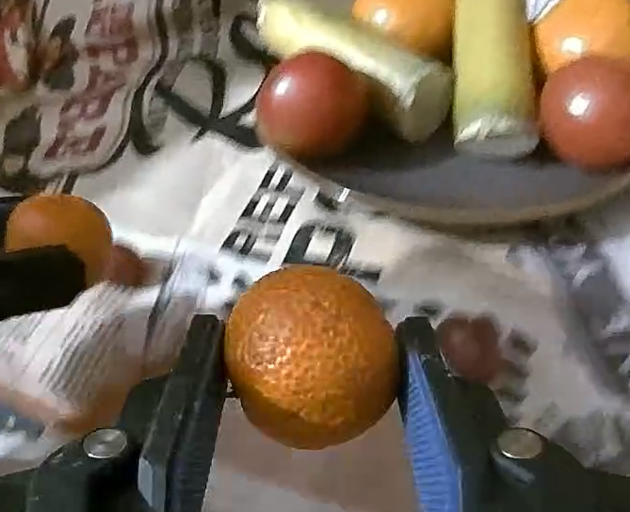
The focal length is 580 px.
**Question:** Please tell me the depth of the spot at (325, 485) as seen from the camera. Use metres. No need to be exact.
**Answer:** 0.17 m or so.

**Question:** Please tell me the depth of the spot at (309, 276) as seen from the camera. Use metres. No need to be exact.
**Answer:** 0.11 m or so.

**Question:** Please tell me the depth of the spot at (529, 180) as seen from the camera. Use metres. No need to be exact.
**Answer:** 0.23 m or so.

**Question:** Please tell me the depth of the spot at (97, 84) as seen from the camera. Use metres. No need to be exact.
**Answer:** 0.36 m or so.

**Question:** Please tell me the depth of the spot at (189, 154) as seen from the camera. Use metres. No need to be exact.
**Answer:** 0.29 m or so.

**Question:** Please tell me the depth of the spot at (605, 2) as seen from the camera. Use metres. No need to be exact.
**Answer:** 0.22 m or so.

